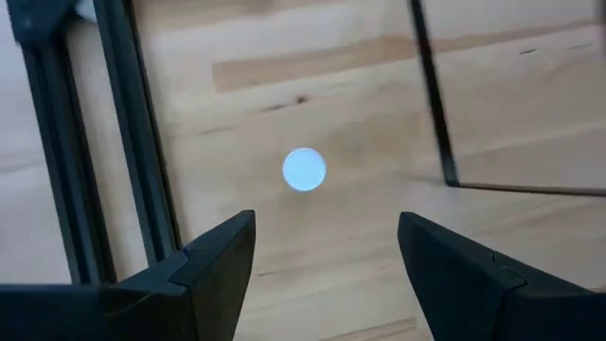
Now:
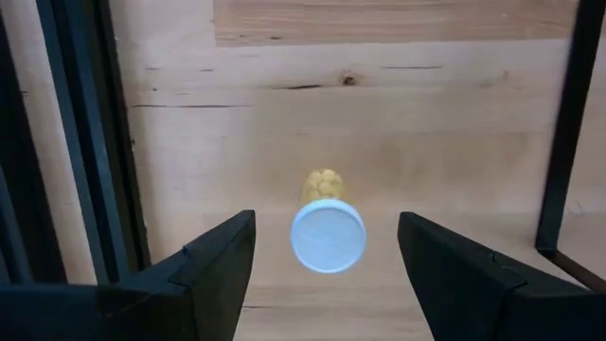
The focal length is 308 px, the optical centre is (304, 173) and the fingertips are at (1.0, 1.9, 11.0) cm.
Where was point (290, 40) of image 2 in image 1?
[262, 82]
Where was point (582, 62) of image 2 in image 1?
[430, 68]
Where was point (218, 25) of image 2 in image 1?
[216, 81]
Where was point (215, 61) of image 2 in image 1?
[216, 102]
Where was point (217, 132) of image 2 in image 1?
[222, 145]
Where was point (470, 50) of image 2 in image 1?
[367, 72]
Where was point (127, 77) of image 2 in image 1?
[161, 122]
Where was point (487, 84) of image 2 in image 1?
[383, 88]
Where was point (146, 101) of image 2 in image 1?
[173, 134]
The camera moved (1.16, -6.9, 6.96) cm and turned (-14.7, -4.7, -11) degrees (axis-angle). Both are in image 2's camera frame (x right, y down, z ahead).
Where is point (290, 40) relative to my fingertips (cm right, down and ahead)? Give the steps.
Match in image 1: (262, 82)
Lens distortion: small
With the camera's turn undone = (262, 82) rotated by (14.7, 4.7, 11) degrees = (312, -17)
Disparity in y = -17 - 40 = -57 px
Pixels from centre = -17 - 173 = -190 px
Depth = (focal length * move down - pixels from centre * move ahead) / disparity = (308 * (-6.9) - (-190) * 6.96) / (-57) = (-2125.2 - (-1322.4)) / (-57) = -802.8 / (-57) = 14.1 cm
Right of the camera = (x - centre x) * depth / focal length = (290 - 304) * 14.1 / 308 = -0.6 cm
Down from the camera = (y - centre y) * depth / focal length = (40 - 173) * 14.1 / 308 = -6.1 cm
Offset = (right, down, depth) - fingertips = (-0.6, -6.1, 14.1) - (1.0, 1.9, 11.0) = (-1.6, -8.0, 3.1) cm
Between the fingers? no
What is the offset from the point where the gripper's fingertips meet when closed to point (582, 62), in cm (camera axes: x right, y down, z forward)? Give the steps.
Match in image 1: (430, 68)
Lens distortion: small
With the camera's turn undone = (430, 68) rotated by (14.7, 4.7, 11) degrees = (508, -3)
Disparity in x = 508 - 582 = -74 px
Pixels from centre = 508 - 304 = 204 px
Depth = (focal length * move right - pixels from centre * move ahead) / disparity = (308 * 1.16 - 204 * 6.96) / (-74) = (357.28 - 1419.84) / (-74) = -1062.56 / (-74) = 14.4 cm
Right of the camera ≈ 13.2 cm
Down from the camera ≈ -5.2 cm
Offset = (right, down, depth) - fingertips = (13.2, -5.2, 14.4) - (1.0, 1.9, 11.0) = (12.2, -7.1, 3.4) cm
Between the fingers? no
